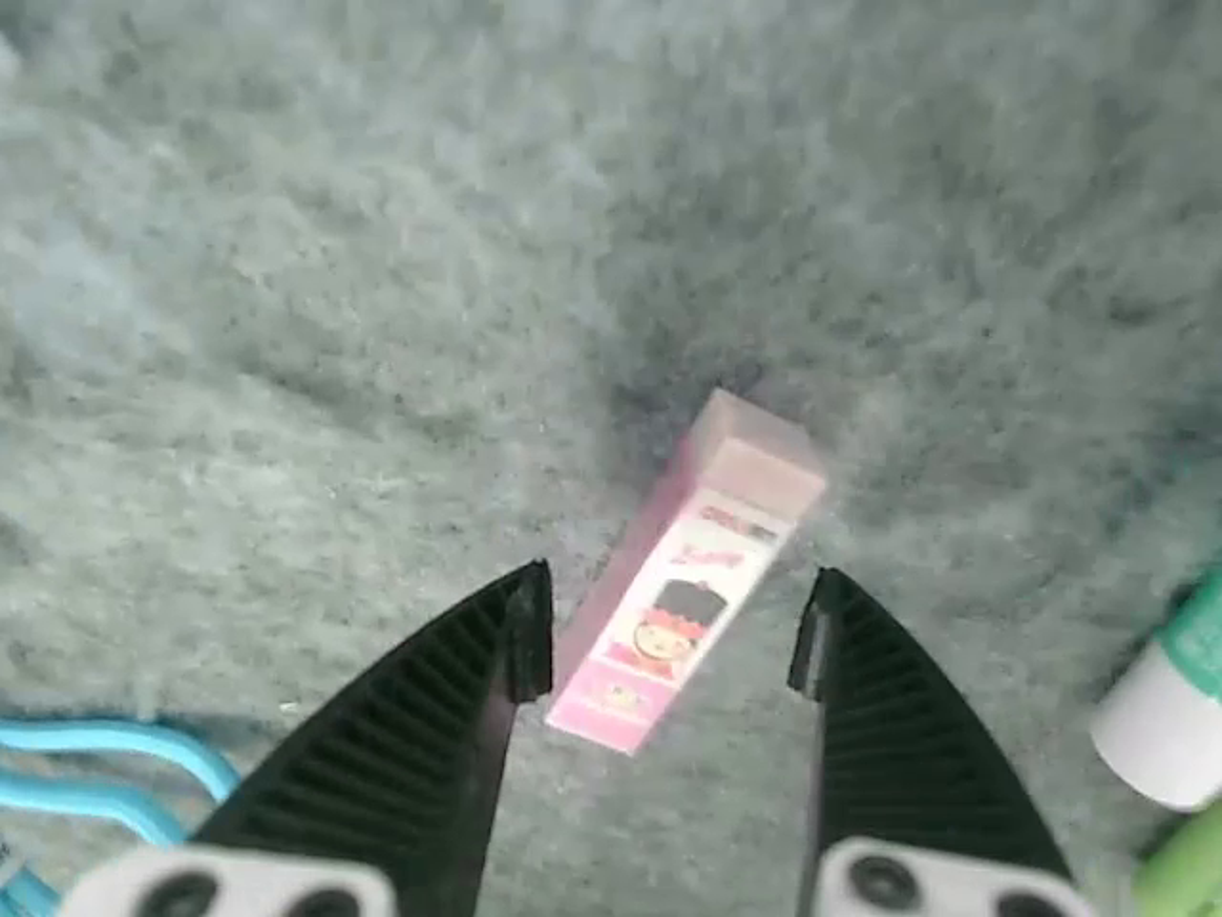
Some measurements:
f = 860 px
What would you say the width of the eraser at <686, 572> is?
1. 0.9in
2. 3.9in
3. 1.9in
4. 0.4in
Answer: 1.
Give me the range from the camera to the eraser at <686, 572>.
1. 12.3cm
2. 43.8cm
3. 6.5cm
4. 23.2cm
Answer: 1.
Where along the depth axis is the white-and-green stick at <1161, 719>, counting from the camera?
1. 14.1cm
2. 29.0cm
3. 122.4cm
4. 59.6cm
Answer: 1.
